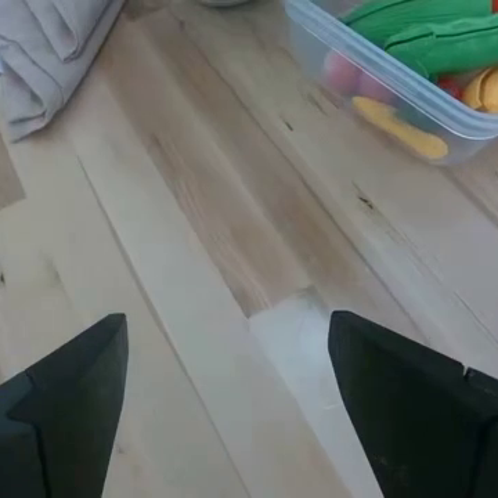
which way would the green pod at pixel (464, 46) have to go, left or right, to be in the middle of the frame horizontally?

Left.

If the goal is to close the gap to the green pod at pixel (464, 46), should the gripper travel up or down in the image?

Up.

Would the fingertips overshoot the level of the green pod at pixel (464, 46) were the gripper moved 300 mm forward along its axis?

Yes.

